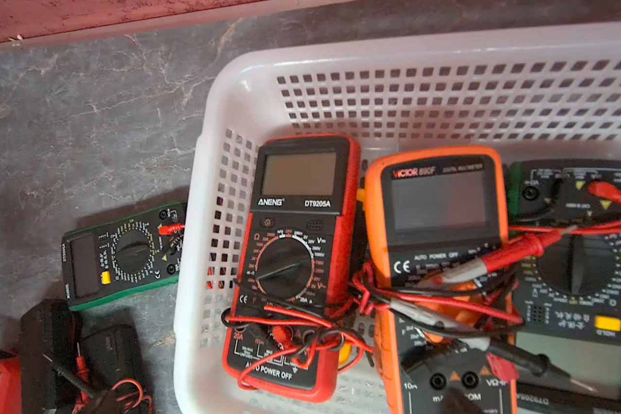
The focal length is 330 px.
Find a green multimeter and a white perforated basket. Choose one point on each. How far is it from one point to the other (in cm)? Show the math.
Green multimeter: at (122, 257), depth: about 36.1 cm
White perforated basket: at (616, 90), depth: about 21.0 cm
Difference in the image plane: about 40.3 cm
Depth difference = 36.1 - 21.0 = 15.1 cm
Total distance = sqrt(difference in the image plane^2 + depth difference^2) = sqrt(40.3^2 + 15.1^2) = 43.0 cm
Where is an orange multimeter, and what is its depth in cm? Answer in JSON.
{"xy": [434, 194], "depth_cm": 20.7}
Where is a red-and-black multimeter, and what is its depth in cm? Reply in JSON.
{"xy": [300, 220], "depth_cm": 25.4}
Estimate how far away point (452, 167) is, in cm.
20.6
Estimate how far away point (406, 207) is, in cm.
20.8
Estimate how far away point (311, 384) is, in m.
0.21
